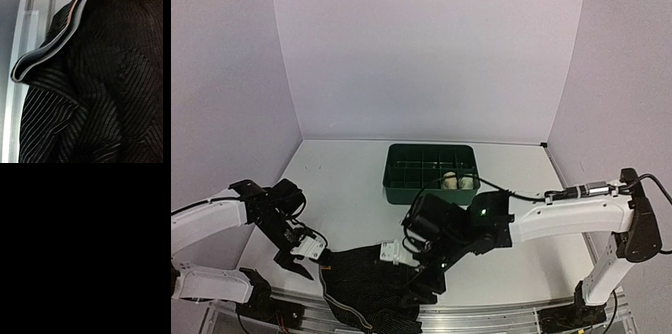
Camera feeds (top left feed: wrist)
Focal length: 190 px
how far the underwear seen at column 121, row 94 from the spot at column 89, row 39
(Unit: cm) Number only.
7.1
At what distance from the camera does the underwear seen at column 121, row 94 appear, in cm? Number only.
20.4
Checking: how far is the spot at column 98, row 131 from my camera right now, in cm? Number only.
18.2
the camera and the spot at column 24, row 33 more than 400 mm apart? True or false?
False.
